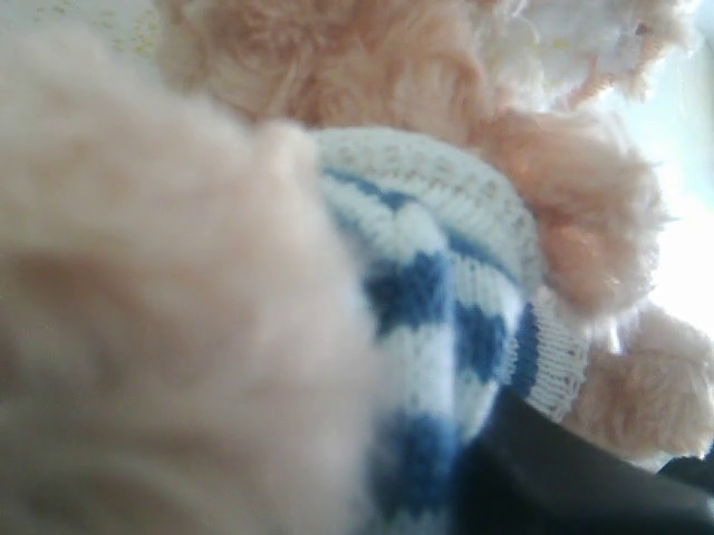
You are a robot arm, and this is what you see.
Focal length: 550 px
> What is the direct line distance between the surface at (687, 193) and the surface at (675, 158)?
Around 0.068 metres
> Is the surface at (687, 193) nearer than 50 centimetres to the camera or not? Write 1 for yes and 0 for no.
0
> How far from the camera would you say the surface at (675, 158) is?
Around 0.848 metres
